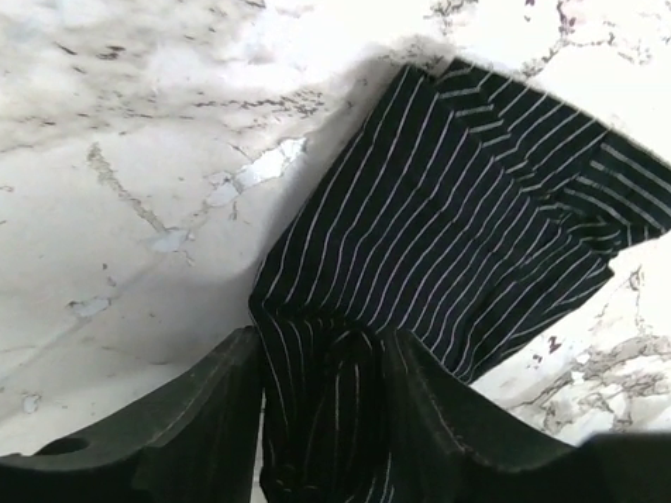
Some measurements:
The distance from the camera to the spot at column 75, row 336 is 138 millimetres.
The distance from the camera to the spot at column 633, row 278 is 231 millimetres.
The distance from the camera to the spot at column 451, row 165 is 155 millimetres.
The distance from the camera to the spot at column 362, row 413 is 135 millimetres.
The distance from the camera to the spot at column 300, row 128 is 140 millimetres.
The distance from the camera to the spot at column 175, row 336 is 149 millimetres.
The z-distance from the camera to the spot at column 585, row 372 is 247 millimetres.
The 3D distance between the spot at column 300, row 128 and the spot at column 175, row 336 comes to 64 millimetres.
